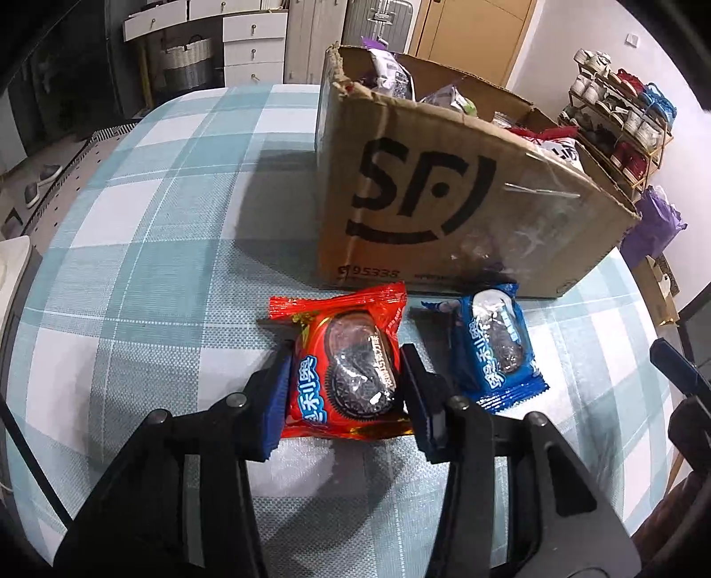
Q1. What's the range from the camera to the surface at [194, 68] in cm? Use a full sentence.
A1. Looking through the camera, the surface at [194, 68] is about 101 centimeters away.

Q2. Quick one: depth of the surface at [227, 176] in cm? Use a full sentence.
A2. The depth at the surface at [227, 176] is 20 centimeters.

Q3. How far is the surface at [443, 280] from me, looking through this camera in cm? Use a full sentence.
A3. In this image, the depth of the surface at [443, 280] is roughly 14 centimeters.

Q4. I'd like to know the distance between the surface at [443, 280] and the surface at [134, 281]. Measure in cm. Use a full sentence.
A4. The vector from the surface at [443, 280] to the surface at [134, 281] has a length of 19 centimeters.

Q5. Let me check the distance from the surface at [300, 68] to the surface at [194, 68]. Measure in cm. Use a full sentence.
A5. Measured point to point, the surface at [300, 68] and the surface at [194, 68] are 62 centimeters apart.

